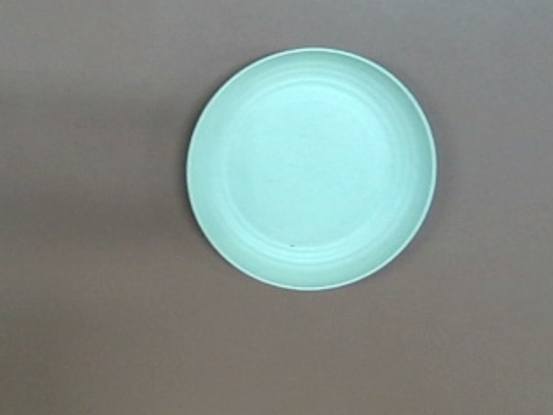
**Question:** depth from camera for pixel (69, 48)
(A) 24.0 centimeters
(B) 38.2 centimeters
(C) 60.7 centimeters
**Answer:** C

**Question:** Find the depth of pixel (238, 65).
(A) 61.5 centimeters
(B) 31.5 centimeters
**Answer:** A

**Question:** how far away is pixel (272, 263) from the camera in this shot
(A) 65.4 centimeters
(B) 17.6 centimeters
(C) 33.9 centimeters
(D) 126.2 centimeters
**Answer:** A

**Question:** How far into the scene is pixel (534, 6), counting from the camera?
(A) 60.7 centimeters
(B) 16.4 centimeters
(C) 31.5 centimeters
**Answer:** A

